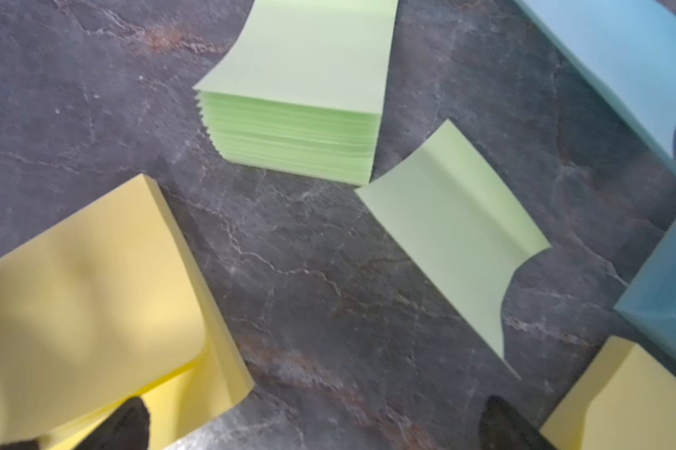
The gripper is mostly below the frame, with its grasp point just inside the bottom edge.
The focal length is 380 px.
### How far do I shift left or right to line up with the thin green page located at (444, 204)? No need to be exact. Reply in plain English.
For the thin green page located at (444, 204): 5 cm right.

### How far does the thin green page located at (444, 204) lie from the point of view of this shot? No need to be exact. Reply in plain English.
Estimated at 13 cm.

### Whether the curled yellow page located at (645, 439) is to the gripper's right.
yes

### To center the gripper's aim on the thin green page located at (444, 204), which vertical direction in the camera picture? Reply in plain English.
Up, as the camera sees it.

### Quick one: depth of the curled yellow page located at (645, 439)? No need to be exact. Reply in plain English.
11 cm, roughly.

